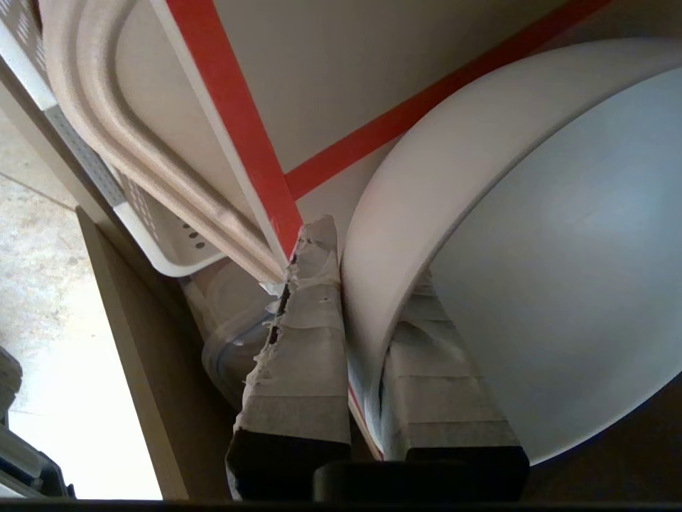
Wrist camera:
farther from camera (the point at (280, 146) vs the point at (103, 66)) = point at (103, 66)
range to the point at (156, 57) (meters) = 0.19
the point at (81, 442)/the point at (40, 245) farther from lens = point at (81, 442)
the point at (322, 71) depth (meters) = 0.12
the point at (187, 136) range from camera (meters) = 0.21
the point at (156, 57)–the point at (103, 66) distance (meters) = 0.02
